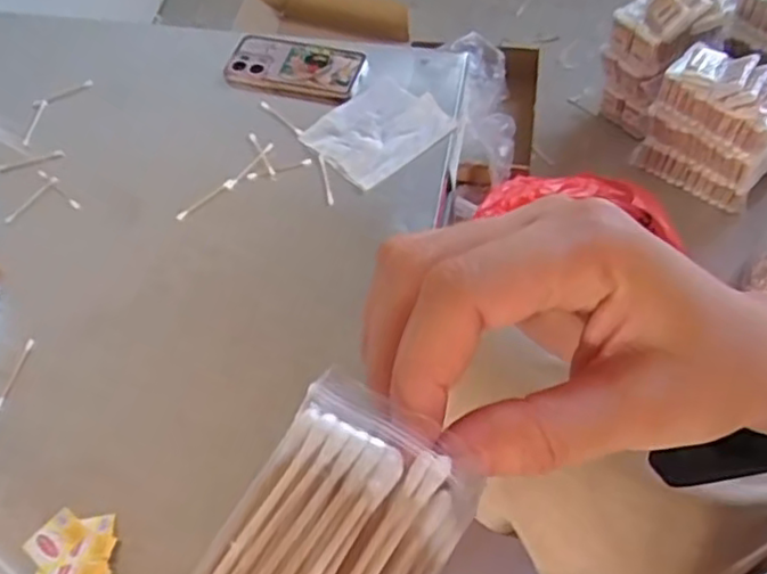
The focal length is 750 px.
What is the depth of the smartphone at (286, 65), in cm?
92.5
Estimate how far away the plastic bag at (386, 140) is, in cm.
87.1
